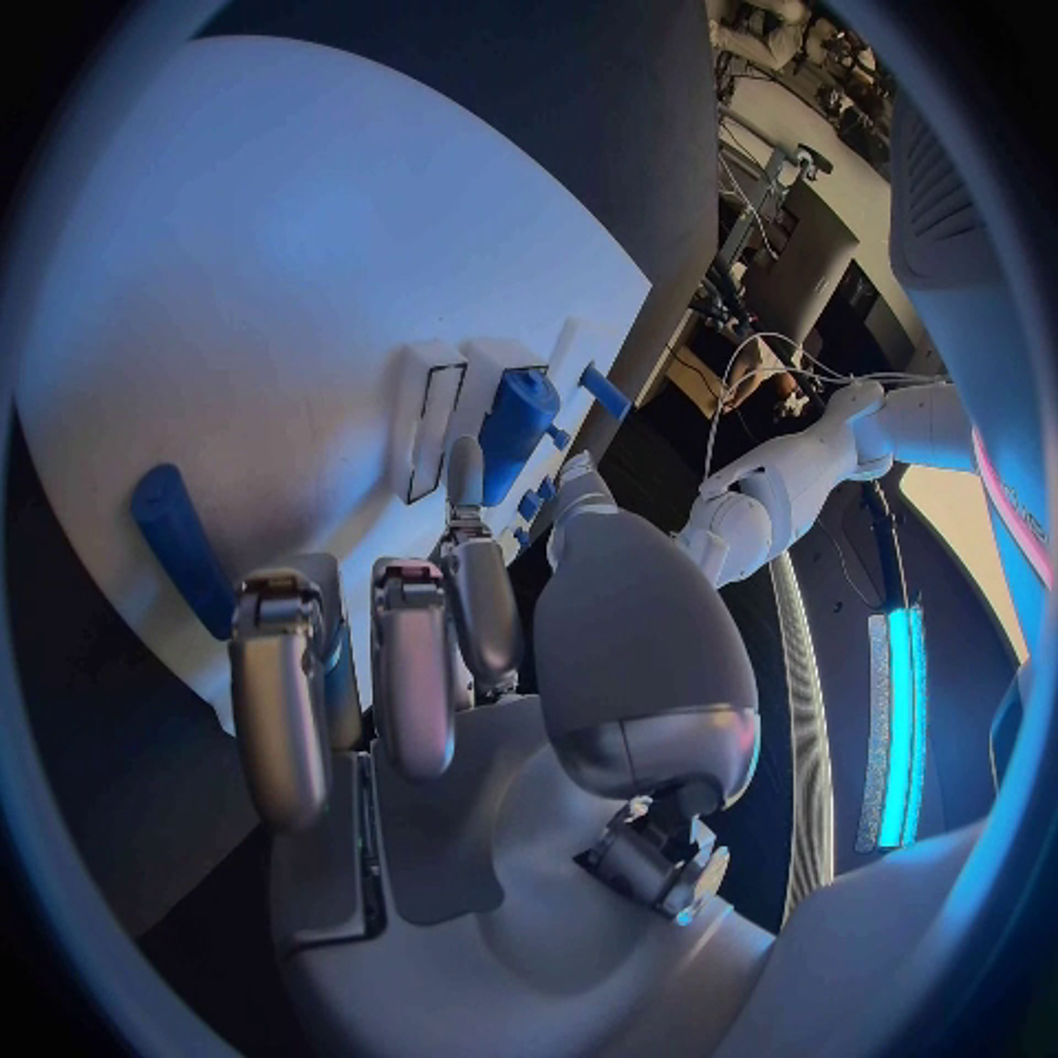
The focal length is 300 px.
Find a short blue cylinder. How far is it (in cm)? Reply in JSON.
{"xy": [527, 402], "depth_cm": 12.0}
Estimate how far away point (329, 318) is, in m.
0.06
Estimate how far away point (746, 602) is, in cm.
184.5
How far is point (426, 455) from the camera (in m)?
0.12
